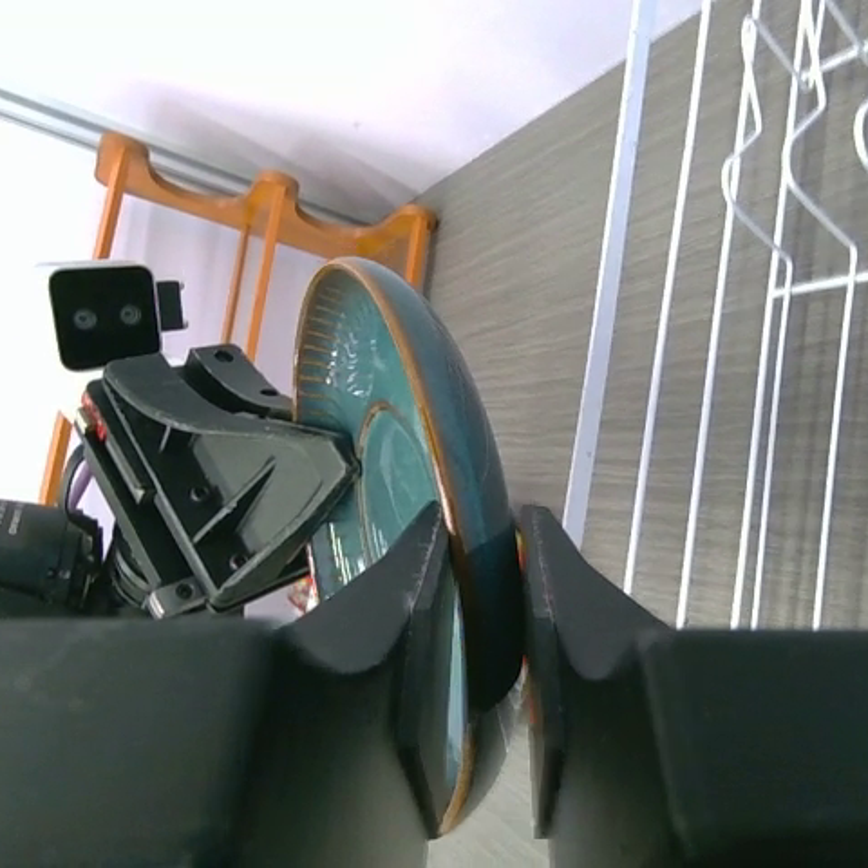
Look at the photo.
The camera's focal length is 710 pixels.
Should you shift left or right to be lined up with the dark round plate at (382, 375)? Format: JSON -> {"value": "left"}
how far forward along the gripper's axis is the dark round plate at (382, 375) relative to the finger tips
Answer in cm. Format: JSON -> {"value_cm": 5.9}
